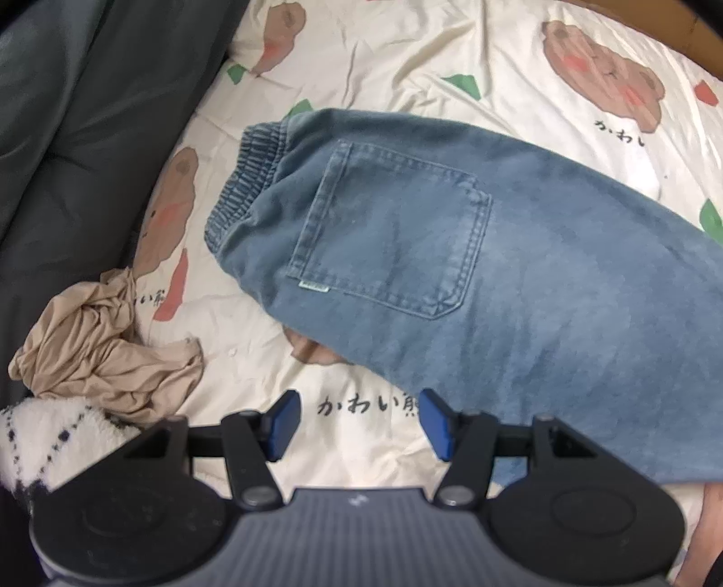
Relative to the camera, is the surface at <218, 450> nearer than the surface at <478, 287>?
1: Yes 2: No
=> 1
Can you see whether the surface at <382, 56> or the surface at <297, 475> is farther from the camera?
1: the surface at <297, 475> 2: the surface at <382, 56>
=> 2
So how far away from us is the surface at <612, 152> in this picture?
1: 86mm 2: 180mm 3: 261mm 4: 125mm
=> 3
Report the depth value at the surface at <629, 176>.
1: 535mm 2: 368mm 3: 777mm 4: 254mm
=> 4
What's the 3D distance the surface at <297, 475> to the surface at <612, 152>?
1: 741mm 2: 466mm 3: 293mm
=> 2
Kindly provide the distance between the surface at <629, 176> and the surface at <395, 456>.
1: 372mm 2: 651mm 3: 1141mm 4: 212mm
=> 1
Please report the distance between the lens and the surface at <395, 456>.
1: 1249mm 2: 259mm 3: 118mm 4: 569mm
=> 2
